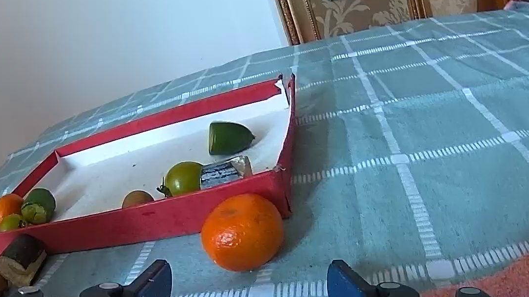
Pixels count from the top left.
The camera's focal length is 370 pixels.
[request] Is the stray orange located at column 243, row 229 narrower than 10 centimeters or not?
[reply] Yes.
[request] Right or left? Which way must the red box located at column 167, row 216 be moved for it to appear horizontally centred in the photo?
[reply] right
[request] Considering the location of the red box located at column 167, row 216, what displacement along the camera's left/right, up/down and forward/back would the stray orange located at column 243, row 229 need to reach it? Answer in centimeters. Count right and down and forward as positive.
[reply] [-5.0, -0.2, 4.8]
